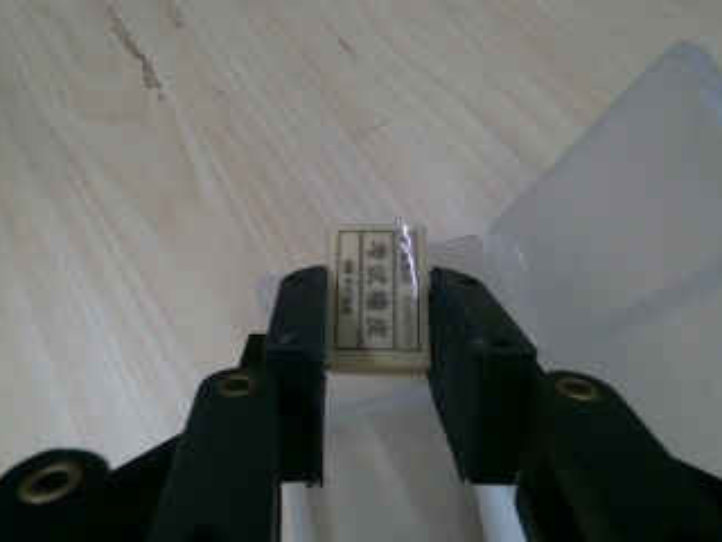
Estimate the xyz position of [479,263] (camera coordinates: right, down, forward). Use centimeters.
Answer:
(4.1, -0.3, 17.3)

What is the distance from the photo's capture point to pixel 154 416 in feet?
0.483

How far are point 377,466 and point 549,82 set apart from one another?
0.550ft

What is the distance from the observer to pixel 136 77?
207mm

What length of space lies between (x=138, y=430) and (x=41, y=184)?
10.7 centimetres

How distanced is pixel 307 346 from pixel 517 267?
105 mm

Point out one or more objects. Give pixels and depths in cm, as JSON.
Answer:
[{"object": "small cream eraser", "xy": [375, 283], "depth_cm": 9.2}, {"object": "case lid", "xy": [664, 215], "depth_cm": 10.1}]

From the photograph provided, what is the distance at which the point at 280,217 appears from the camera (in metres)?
0.178

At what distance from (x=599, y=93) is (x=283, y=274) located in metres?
0.150

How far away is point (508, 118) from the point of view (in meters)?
0.200

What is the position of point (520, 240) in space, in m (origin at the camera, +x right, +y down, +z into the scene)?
(0.047, -0.009, 0.148)

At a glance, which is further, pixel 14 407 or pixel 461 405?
pixel 14 407

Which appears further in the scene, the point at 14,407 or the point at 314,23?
the point at 314,23

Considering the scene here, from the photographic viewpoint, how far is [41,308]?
0.161 metres

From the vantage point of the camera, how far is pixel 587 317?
4.96 inches

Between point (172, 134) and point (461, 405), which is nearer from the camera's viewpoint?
point (461, 405)

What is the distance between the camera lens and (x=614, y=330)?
119 mm

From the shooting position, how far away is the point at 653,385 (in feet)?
0.399
